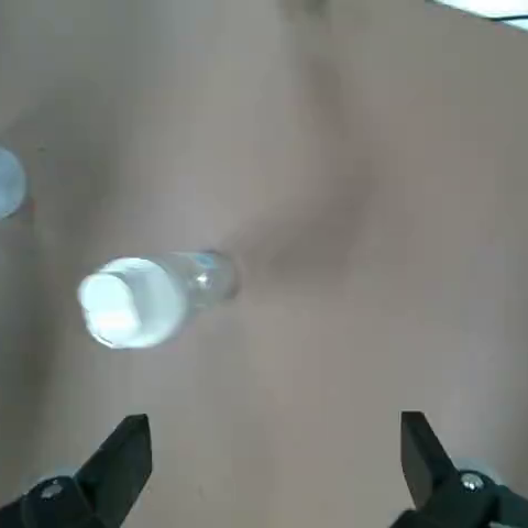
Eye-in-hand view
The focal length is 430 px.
How far are the fingers' ends from the condiment bottle at [154, 295]?
1: 1509 mm
2: 759 mm
3: 381 mm
4: 192 mm
-> 4
